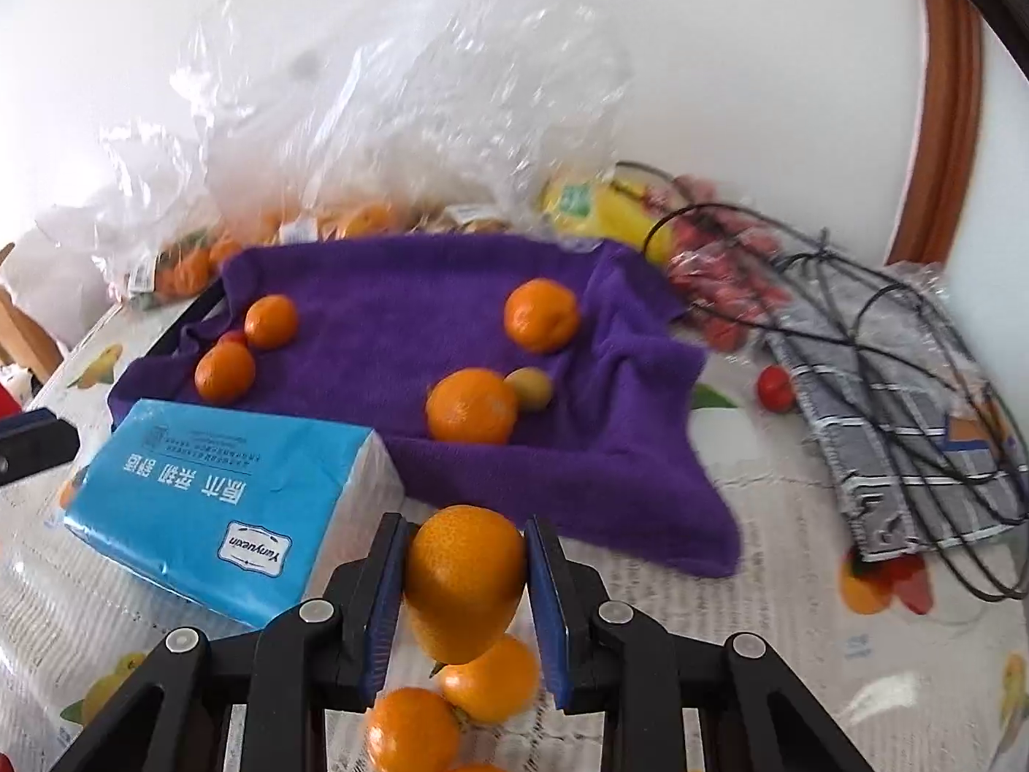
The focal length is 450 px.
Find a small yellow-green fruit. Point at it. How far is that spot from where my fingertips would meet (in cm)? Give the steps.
Where the fingertips would meet: at (469, 537), depth ≈ 12.9 cm
Small yellow-green fruit: at (532, 388), depth ≈ 22.7 cm
Forward = object depth − fingertip depth = 22.7 − 12.9 = 9.8 cm
Right of the fingertips ≈ 3.3 cm
Down from the fingertips ≈ -4.9 cm
Straight-line distance = √(forward² + right² + down²) = √(9.8² + 3.3² + (-4.9)²) = 11.4 cm
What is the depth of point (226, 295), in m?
0.349
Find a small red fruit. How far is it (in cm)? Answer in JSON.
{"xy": [775, 388], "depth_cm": 21.6}
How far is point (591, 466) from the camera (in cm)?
17.1
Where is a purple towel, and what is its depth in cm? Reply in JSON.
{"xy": [604, 457], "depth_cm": 17.2}
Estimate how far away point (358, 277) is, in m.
0.354
